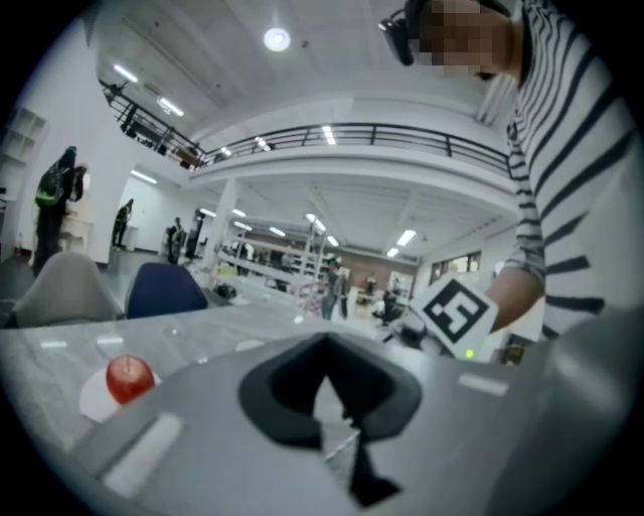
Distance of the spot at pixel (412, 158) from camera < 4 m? Yes
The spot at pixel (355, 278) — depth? 6.189 m
